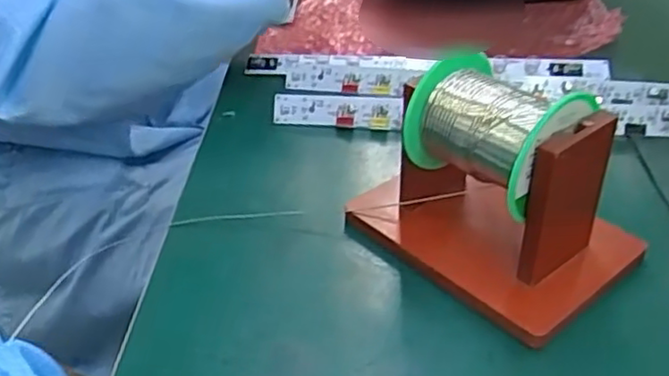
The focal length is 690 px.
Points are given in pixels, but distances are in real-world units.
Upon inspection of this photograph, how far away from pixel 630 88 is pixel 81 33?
0.398 meters

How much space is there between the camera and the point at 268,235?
1.310 ft

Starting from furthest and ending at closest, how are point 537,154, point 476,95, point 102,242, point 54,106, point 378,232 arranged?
point 102,242 → point 54,106 → point 378,232 → point 476,95 → point 537,154

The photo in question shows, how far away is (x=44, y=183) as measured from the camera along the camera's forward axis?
2.238ft

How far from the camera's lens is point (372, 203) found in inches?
15.82

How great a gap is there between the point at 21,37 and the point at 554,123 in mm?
367

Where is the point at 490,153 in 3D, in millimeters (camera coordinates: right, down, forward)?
(77, -17, 340)

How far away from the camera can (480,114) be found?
34.1 centimetres

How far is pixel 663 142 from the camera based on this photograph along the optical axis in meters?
0.472

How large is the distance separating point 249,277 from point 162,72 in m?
0.221

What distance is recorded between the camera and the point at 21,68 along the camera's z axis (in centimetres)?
48.4

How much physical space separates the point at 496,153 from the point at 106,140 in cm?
46.5

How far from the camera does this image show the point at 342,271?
37.3 centimetres

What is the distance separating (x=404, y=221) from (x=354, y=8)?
33.6 cm

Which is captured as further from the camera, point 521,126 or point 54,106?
point 54,106

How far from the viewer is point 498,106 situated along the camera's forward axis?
33.5cm

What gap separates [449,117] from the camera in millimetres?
354

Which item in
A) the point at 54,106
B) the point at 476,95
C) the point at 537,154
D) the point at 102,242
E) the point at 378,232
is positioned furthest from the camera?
the point at 102,242

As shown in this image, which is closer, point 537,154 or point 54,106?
point 537,154

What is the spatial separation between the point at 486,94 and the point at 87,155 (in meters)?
0.485

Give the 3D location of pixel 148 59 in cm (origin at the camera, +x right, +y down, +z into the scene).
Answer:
(-13.6, -9.4, 50.4)

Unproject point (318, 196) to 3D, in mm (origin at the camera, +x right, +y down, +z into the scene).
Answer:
(-10, 5, 433)

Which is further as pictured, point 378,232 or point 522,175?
point 378,232
